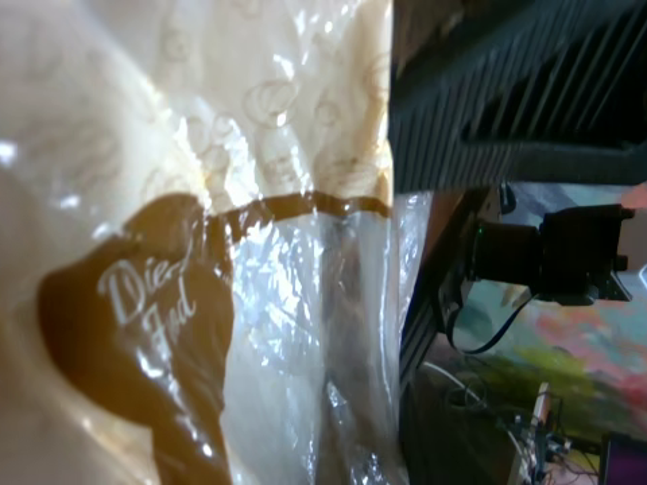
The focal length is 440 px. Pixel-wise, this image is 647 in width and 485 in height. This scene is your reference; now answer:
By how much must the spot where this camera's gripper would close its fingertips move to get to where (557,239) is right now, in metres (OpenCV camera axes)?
(0.217, -0.037, 0.309)

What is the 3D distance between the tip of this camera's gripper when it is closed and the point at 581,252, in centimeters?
37.3

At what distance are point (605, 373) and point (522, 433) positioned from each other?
1.069 ft

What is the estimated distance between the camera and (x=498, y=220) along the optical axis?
52.9 centimetres

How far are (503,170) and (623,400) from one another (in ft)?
5.553

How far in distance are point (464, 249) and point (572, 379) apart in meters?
1.263

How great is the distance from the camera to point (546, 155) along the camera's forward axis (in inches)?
3.19

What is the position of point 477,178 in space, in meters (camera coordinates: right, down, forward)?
(0.027, -0.011, 0.077)

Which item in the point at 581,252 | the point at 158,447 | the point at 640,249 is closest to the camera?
the point at 158,447

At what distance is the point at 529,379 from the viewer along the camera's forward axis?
1.508 meters

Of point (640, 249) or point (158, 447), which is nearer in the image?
point (158, 447)

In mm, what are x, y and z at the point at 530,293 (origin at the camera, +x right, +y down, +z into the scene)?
(199, 49, 422)

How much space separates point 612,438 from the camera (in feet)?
4.429

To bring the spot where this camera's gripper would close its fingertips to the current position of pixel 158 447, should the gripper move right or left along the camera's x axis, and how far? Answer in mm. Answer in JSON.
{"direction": "left", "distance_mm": 23}

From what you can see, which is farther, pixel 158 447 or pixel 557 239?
pixel 557 239

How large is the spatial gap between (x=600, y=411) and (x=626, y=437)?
122 millimetres

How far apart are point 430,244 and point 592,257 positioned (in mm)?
140

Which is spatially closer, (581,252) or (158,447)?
(158,447)

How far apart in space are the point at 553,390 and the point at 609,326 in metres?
0.351

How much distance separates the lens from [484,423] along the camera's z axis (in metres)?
1.418

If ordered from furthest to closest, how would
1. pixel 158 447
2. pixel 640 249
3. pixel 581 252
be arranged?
pixel 581 252 → pixel 640 249 → pixel 158 447

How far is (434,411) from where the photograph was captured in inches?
2.79

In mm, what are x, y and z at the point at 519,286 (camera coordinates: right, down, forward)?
(201, 45, 449)

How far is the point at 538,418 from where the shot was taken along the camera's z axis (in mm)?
1393

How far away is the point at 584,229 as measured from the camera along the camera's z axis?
391mm

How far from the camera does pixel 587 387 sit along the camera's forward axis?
1.424m
